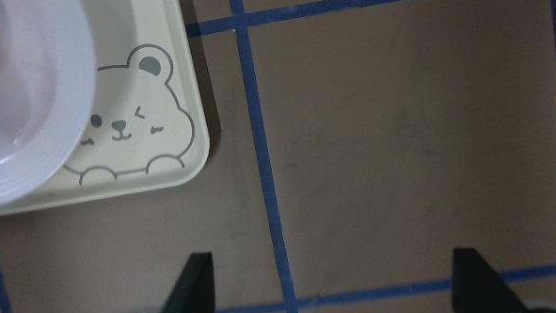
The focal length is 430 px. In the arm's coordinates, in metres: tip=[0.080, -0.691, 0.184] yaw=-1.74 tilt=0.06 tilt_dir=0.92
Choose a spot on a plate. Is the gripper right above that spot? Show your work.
Plate: pixel (44, 44)
Going straight down, the gripper lands at: (326, 163)
Error right in the picture ≈ -0.217 m
Error up in the picture ≈ 0.097 m
Picture right, in the arm's axes = (cos(yaw), sin(yaw)) = (cos(-1.74), sin(-1.74)) = (-0.168, -0.986)
Picture up, in the arm's axes = (-sin(yaw), cos(yaw)) = (0.986, -0.168)
Move = error right × picture right + error up × picture up = -0.217 × (-0.168, -0.986) + 0.097 × (0.986, -0.168) = (0.132, 0.198) m
New position = tip + move = (0.080, -0.691) + (0.132, 0.198) = (0.212, -0.493) m
Distance to move = √(0.132² + 0.198²) = 0.238 m
Lined up (within 0.02 m)? 0.238 ≥ 0.02, so no
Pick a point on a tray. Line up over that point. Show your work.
Tray: pixel (144, 140)
Going straight down, the gripper lands at: (326, 163)
Error right in the picture ≈ -0.143 m
Error up in the picture ≈ 0.020 m
Picture right, in the arm's axes = (cos(yaw), sin(yaw)) = (cos(-1.74), sin(-1.74)) = (-0.168, -0.986)
Picture up, in the arm's axes = (-sin(yaw), cos(yaw)) = (0.986, -0.168)
Move = error right × picture right + error up × picture up = -0.143 × (-0.168, -0.986) + 0.020 × (0.986, -0.168) = (0.044, 0.138) m
New position = tip + move = (0.080, -0.691) + (0.044, 0.138) = (0.124, -0.553) m
Distance to move = √(0.044² + 0.138²) = 0.145 m
Lined up already (within 0.02 m)? 0.145 ≥ 0.02, so no
